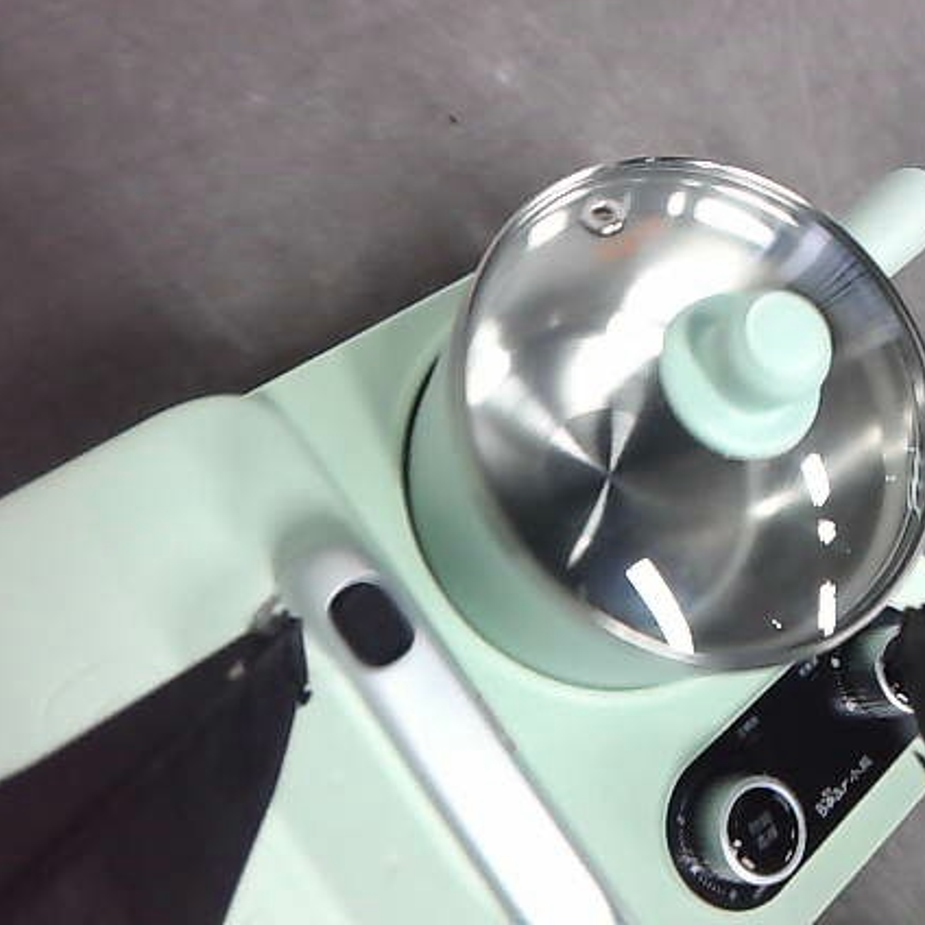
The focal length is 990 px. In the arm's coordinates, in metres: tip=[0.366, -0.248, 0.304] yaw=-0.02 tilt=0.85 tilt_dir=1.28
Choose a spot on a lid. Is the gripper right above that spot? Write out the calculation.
Lid: at (692, 378)
Where the gripper would land: (439, 764)
Offset right in the image ≈ 0.055 m
Offset up in the image ≈ 0.095 m
Image right, in the arm's axes = (cos(yaw), sin(yaw)) = (cos(-0.02), sin(-0.02)) = (1.000, -0.020)
Image up, in the arm's axes = (-sin(yaw), cos(yaw)) = (0.020, 1.000)
Move = offset right * image right + offset up * image up = 0.055 * (1.000, -0.020) + 0.095 * (0.020, 1.000) = (0.057, 0.094) m
Goal = tip + move = (0.366, -0.248) + (0.057, 0.094) = (0.423, -0.154) m
Distance to move = sqrt(0.057^2 + 0.094^2) = 0.110 m
Lined up (within 0.02 m)? 0.110 >= 0.02, so no
